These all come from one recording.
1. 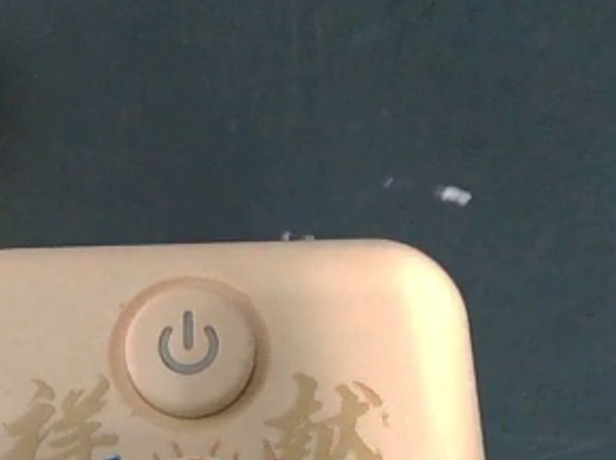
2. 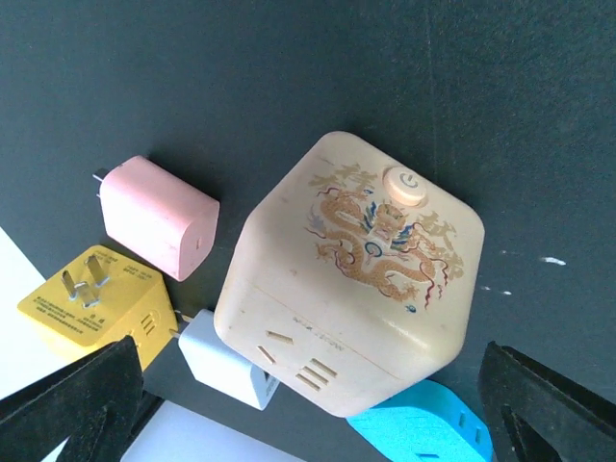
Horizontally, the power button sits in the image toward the right.
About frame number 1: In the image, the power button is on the left.
